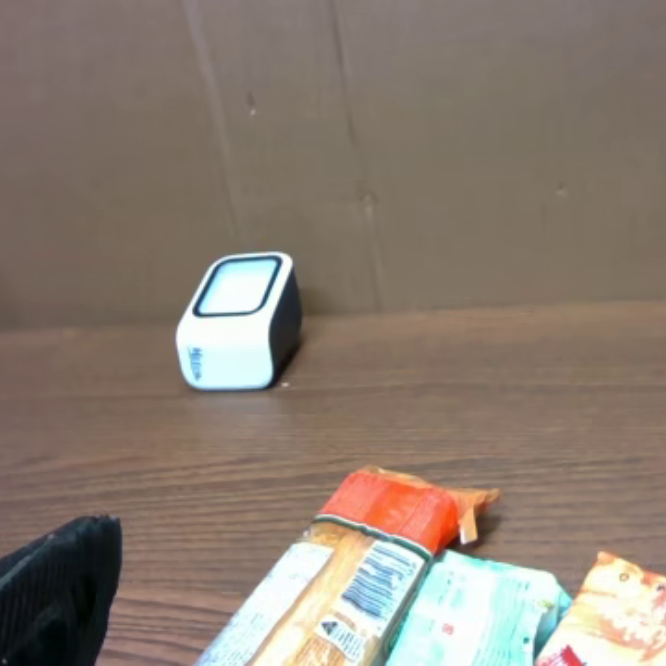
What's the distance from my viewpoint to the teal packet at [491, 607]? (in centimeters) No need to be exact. The camera is 27 centimeters from the teal packet at [491, 607].
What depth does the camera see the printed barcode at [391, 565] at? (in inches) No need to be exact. Maybe 11 inches.
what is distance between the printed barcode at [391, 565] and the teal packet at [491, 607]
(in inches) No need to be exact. Best guess: 2 inches.
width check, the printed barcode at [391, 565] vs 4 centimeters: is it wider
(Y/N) N
